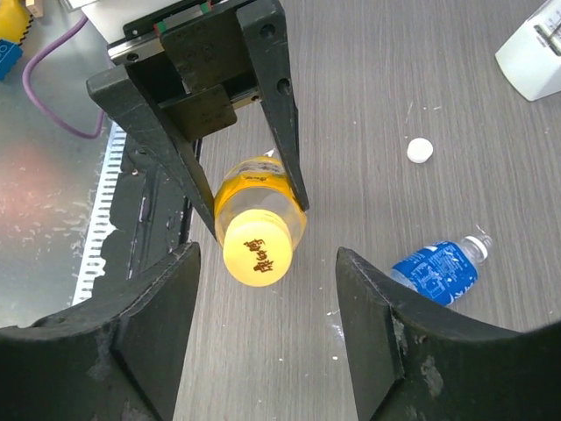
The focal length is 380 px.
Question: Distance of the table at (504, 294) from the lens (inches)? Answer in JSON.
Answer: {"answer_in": 17.7}

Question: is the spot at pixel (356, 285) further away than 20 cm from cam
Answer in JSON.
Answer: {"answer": false}

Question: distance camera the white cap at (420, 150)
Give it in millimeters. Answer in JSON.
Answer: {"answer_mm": 507}

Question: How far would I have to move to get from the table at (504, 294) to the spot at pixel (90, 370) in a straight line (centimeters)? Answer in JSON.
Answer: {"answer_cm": 49.2}

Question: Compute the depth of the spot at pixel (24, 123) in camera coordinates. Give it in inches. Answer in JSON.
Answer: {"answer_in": 22.5}

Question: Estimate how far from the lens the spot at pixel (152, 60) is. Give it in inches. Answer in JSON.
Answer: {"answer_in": 8.1}

